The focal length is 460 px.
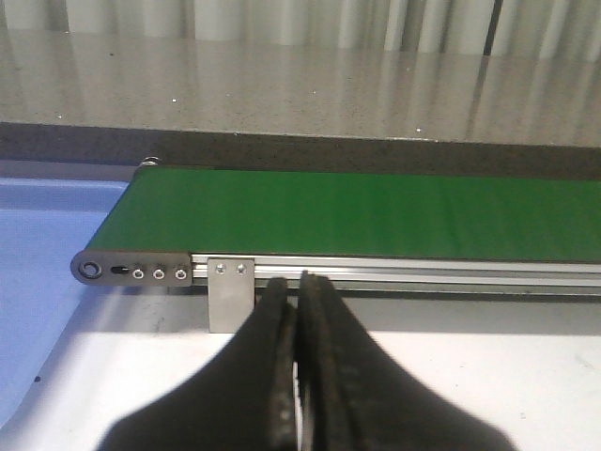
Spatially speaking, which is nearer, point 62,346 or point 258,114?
point 62,346

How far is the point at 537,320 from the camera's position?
38.8cm

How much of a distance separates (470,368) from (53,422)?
0.279 meters

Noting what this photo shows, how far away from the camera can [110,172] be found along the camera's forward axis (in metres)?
0.508

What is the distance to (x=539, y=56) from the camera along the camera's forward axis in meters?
1.106

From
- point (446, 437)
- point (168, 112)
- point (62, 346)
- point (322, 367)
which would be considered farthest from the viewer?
point (168, 112)

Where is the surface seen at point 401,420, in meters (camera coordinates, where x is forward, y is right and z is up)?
(0.060, 0.013, -0.028)

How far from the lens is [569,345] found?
0.366 metres

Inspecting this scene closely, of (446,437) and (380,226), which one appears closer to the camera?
(446,437)

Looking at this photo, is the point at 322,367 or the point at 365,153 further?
the point at 365,153

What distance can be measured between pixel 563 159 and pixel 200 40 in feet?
2.662

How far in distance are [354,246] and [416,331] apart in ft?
0.294

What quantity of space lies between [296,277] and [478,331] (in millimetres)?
159

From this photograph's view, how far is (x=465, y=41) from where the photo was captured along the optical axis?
3.581 feet

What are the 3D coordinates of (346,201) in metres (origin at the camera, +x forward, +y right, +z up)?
(0.411, 0.040, 0.003)

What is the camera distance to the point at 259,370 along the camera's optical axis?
73 mm

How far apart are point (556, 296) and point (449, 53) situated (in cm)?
82.3

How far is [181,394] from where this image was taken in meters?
0.066

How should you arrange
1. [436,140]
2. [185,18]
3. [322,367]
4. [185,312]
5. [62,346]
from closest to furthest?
1. [322,367]
2. [62,346]
3. [185,312]
4. [436,140]
5. [185,18]

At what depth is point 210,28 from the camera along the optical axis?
105.9 cm

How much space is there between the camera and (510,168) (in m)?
0.518

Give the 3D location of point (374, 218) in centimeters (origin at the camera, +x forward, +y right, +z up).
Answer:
(38.7, 6.1, -1.2)

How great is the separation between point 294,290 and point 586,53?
112.9 centimetres
